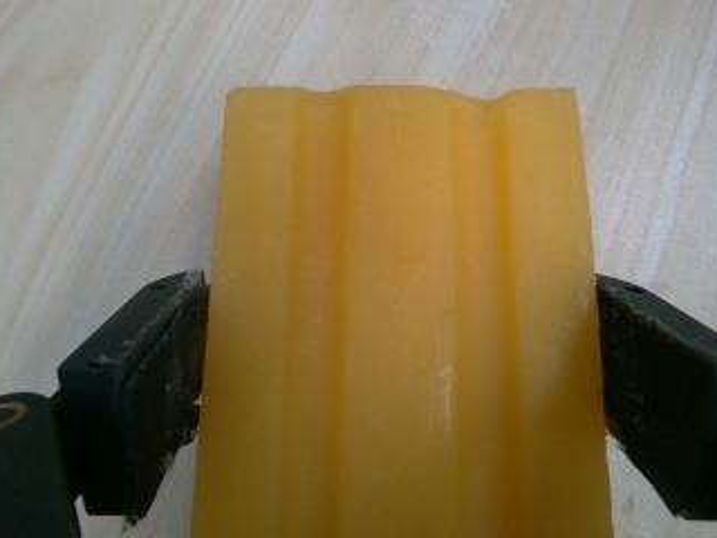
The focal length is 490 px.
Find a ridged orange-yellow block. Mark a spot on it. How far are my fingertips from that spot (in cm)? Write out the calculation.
Where the fingertips would meet: pixel (386, 301), depth ≈ 11.4 cm
Ridged orange-yellow block: pixel (402, 420), depth ≈ 8.3 cm
Forward = object depth − fingertip depth = 8.3 − 11.4 = -3.1 cm
Right of the fingertips ≈ 0.0 cm
Down from the fingertips ≈ 1.8 cm
Distance = √(forward² + right² + down²) = √((-3.1)² + 0.0² + 1.8²) = 3.6 cm
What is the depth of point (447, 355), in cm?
8.5
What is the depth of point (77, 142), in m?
0.131
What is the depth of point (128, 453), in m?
0.066
